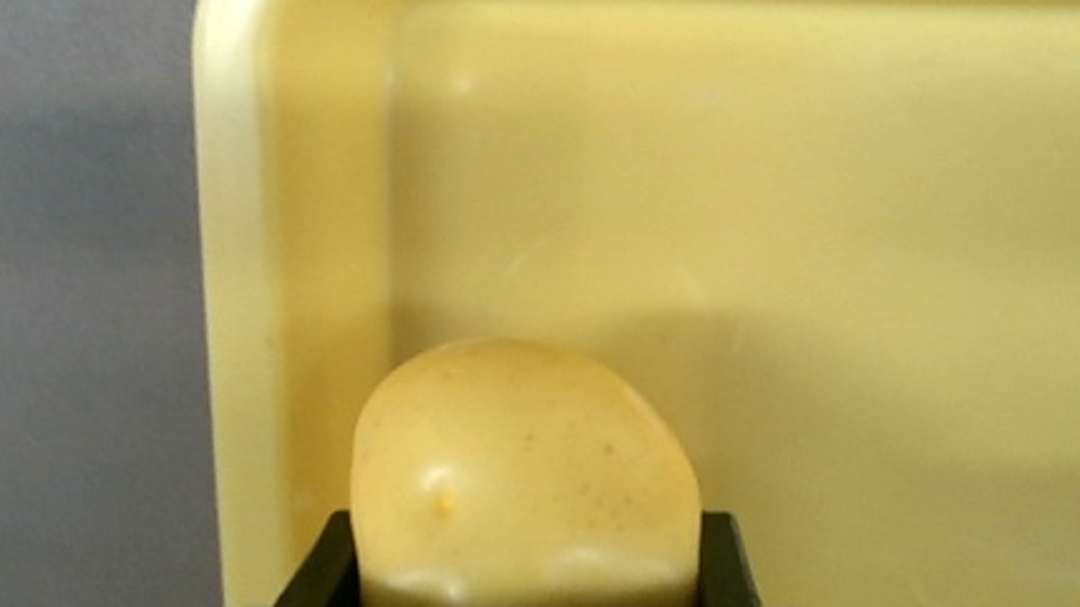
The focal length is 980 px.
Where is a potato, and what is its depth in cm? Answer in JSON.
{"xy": [522, 555], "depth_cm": 12.4}
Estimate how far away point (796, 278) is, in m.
0.19
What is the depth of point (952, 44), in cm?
17.9
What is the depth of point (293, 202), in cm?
18.6
